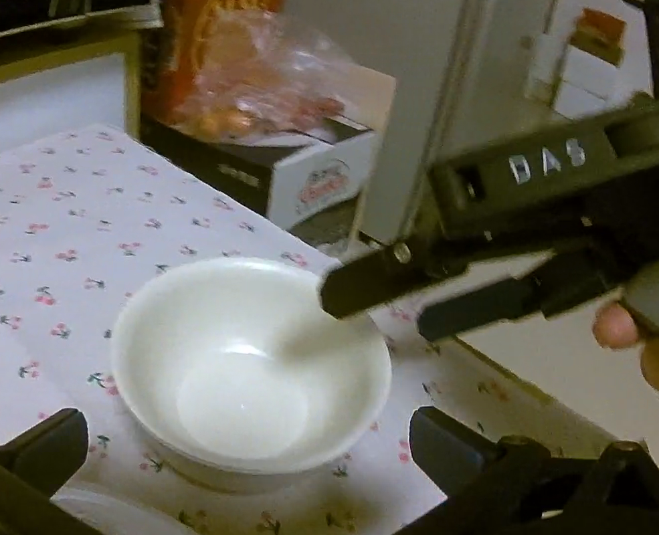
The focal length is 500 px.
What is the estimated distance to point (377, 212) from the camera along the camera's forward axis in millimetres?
868

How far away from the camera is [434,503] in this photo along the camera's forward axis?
21.4cm

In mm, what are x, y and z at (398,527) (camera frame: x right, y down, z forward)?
(34, 114, 201)

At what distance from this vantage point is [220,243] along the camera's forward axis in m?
0.331

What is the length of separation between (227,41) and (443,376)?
54.6 cm

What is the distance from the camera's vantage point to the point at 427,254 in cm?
14.4

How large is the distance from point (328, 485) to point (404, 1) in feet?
2.207

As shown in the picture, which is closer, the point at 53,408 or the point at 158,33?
the point at 53,408

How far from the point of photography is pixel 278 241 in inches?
13.53

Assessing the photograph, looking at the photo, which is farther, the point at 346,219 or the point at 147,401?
the point at 346,219

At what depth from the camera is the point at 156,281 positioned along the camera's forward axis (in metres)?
0.213

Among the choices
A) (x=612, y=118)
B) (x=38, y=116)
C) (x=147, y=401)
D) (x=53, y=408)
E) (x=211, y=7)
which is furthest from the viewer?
(x=211, y=7)

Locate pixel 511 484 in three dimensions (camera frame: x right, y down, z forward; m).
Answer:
(0.034, 0.038, 0.079)

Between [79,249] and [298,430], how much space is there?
7.63 inches

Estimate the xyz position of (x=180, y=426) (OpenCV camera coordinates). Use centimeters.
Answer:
(-6.3, 6.9, 20.1)

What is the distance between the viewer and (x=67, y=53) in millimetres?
403

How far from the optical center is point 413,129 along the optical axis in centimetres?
75.9

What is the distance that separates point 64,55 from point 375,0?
468 millimetres

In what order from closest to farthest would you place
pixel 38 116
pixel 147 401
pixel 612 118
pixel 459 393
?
1. pixel 612 118
2. pixel 147 401
3. pixel 459 393
4. pixel 38 116

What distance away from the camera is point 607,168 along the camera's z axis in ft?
0.351

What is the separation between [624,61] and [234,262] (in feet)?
7.960

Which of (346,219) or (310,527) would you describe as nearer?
(310,527)

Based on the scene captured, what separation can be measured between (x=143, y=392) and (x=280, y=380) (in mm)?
71
